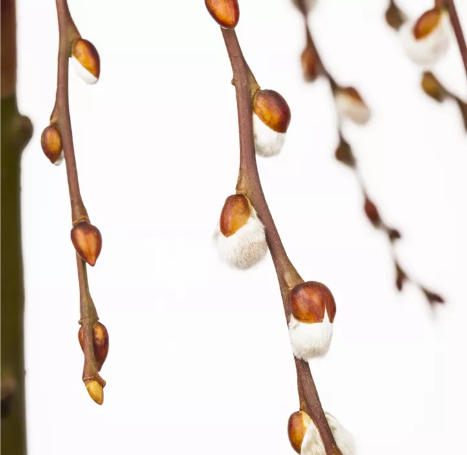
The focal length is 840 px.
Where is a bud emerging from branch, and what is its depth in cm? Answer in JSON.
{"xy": [311, 320], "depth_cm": 13.0}
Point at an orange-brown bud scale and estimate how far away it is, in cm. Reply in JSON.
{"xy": [97, 343], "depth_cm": 15.7}
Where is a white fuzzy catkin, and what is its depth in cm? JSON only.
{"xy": [242, 243], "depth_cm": 13.8}
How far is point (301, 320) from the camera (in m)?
0.130
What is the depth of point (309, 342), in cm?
13.1
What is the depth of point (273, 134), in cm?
14.4
